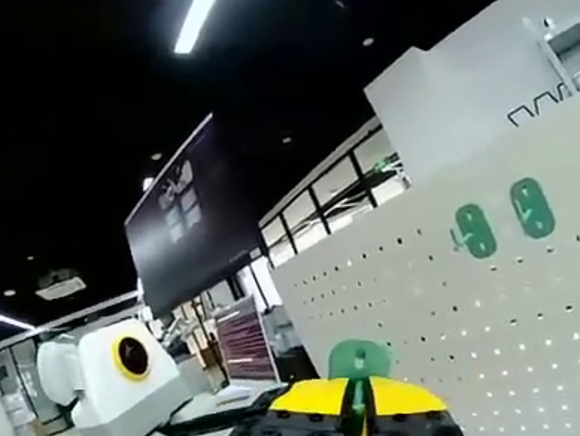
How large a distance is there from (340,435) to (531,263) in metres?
0.201

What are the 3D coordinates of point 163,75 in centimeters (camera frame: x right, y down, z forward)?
(-101.7, -107.4, 211.5)

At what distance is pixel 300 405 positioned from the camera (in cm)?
8.6

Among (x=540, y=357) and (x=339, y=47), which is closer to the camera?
(x=540, y=357)

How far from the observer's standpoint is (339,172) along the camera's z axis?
14.106ft

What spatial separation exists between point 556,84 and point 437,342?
257.4 centimetres

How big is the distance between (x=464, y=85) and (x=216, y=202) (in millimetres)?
2503

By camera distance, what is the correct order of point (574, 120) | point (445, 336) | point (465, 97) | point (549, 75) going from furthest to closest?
1. point (465, 97)
2. point (549, 75)
3. point (445, 336)
4. point (574, 120)

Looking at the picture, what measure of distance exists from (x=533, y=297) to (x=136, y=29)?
226.7 centimetres

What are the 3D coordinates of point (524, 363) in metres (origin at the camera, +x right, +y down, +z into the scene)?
(0.194, 0.126, 0.194)

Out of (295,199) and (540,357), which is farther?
(295,199)

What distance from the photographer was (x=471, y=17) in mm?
2132

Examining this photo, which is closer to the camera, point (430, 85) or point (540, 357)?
point (540, 357)

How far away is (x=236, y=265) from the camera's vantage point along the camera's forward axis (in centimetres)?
68.6

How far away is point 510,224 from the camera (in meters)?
0.191

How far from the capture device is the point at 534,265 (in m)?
0.179

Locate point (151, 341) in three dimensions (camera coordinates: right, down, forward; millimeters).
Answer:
(-89, 73, 172)

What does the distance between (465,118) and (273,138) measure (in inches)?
83.94

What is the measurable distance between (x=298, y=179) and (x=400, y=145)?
7.423 feet

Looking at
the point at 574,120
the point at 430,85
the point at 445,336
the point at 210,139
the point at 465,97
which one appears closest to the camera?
the point at 574,120

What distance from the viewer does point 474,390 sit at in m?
0.239

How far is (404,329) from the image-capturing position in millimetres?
300

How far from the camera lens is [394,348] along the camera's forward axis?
31.8cm
